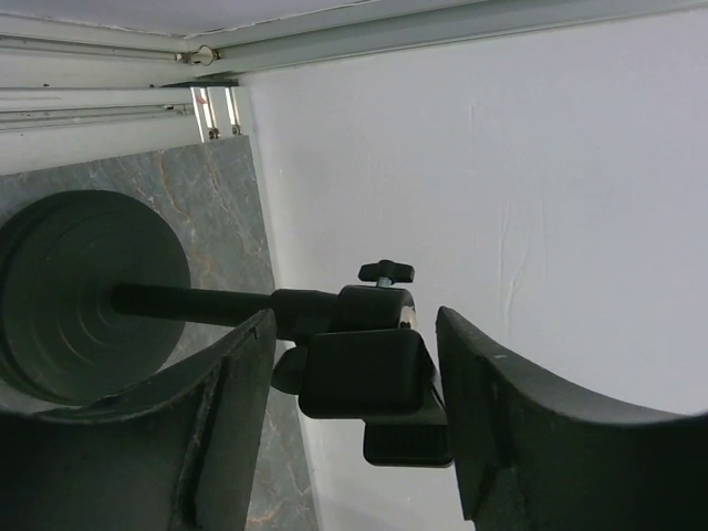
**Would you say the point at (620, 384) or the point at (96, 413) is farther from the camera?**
the point at (620, 384)

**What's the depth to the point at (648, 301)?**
approx. 327 mm

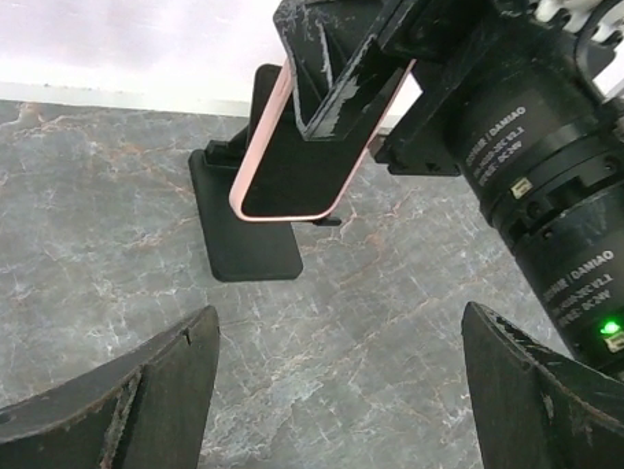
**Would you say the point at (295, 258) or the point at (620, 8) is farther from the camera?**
the point at (295, 258)

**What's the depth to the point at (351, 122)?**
approx. 224 mm

